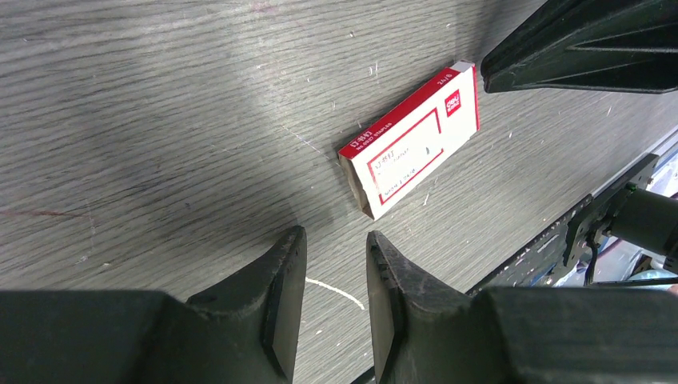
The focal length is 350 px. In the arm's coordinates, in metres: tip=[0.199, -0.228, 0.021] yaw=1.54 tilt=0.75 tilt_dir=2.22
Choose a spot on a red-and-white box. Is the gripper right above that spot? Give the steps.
Red-and-white box: pixel (396, 152)
Going straight down, the gripper lands at: (320, 226)
Offset right in the image ≈ 0.030 m
Offset up in the image ≈ 0.033 m
Image right, in the arm's axes = (cos(yaw), sin(yaw)) = (cos(1.54), sin(1.54)) = (0.031, 1.000)
Image up, in the arm's axes = (-sin(yaw), cos(yaw)) = (-1.000, 0.031)
Move = offset right × image right + offset up × image up = 0.030 × (0.031, 1.000) + 0.033 × (-1.000, 0.031) = (-0.032, 0.031) m
Goal = tip + move = (0.199, -0.228) + (-0.032, 0.031) = (0.167, -0.197) m
Distance to move = √((-0.032)² + 0.031²) = 0.045 m
Lined up (within 0.02 m)? 0.045 ≥ 0.02, so no
